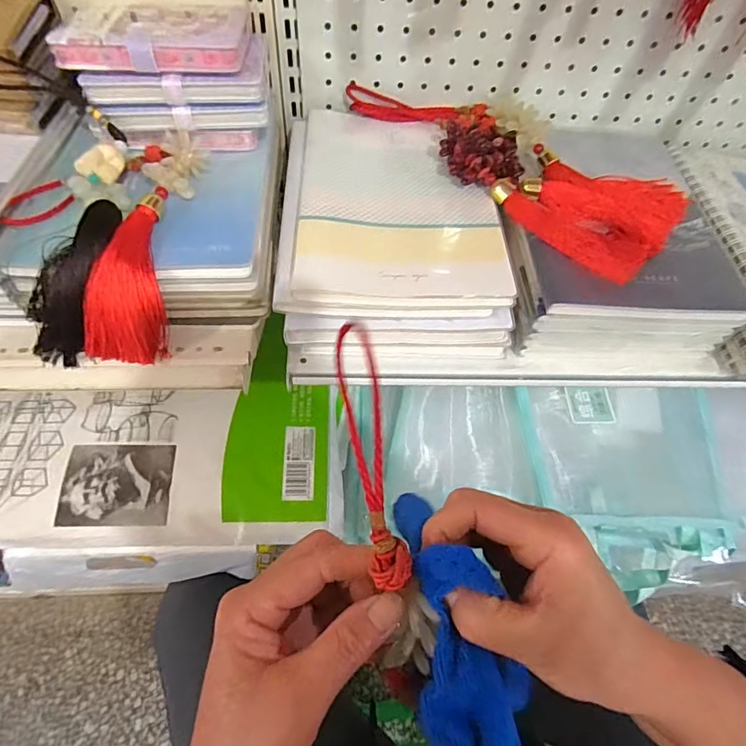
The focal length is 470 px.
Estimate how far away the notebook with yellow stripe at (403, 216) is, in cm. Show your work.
Endpoints: (291, 279), (514, 279)
True size ≈ 20.7 cm
Size in the image = 514 - 291 = 223 px
Depth = focal length · true size / size in the image = 470 · 20.7 / 223 = 43.6 cm
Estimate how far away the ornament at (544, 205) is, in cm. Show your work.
Endpoints: (346, 93), (672, 235)
True size ≈ 35.2 cm
Size in the image = √((672 - 346)² + (235 - 93)²) = 356 px
Depth = focal length · true size / size in the image = 470 · 35.2 / 356 = 46.5 cm
